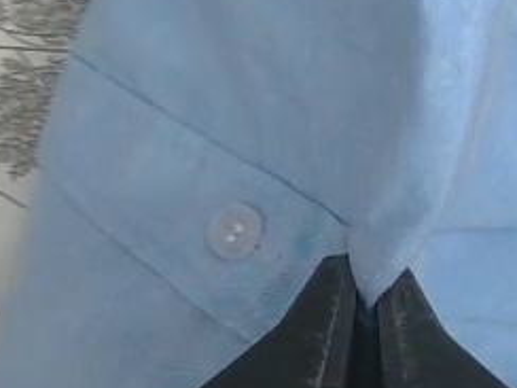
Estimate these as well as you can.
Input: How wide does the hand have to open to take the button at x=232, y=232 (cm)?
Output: 1.5 cm
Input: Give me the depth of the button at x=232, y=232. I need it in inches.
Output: 9.1 in
